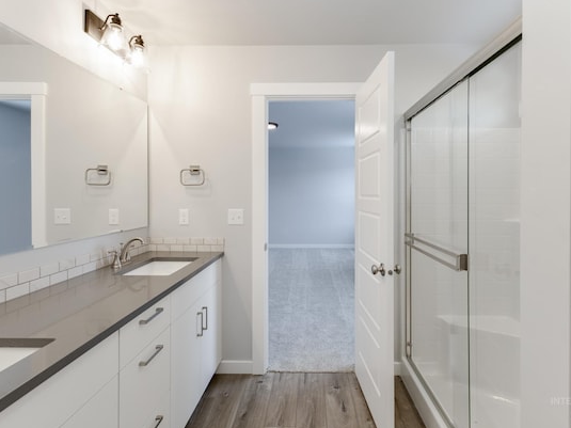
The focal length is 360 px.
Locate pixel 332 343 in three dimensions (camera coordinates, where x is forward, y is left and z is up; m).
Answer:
(3.17, -0.42, -1.14)

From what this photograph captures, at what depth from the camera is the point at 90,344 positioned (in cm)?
104

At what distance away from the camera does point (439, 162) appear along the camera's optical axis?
2.16 m

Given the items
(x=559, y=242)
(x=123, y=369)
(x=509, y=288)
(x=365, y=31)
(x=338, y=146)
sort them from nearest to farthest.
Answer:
(x=559, y=242) → (x=123, y=369) → (x=509, y=288) → (x=365, y=31) → (x=338, y=146)

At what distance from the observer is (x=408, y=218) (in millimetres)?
2572

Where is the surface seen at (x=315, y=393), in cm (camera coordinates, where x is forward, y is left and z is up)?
(238, -20, -119)

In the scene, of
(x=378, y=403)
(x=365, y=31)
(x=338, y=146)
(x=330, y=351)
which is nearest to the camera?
(x=378, y=403)

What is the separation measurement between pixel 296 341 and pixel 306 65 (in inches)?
91.2

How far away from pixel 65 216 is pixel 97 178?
0.35 metres

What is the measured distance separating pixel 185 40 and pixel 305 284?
382cm

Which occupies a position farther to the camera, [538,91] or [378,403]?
[378,403]

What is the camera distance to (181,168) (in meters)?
2.62

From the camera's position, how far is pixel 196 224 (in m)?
2.64

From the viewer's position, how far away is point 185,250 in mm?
2623

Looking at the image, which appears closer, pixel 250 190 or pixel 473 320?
pixel 473 320

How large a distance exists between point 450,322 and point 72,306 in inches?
74.1

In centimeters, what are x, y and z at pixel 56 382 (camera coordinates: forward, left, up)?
(92, 59, -43)

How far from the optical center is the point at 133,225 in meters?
2.43

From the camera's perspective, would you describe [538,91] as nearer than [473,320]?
Yes

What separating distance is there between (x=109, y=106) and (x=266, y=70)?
1.10 m

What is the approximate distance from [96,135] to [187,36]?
3.17 feet

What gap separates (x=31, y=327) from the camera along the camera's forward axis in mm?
1145

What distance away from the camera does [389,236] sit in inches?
70.0
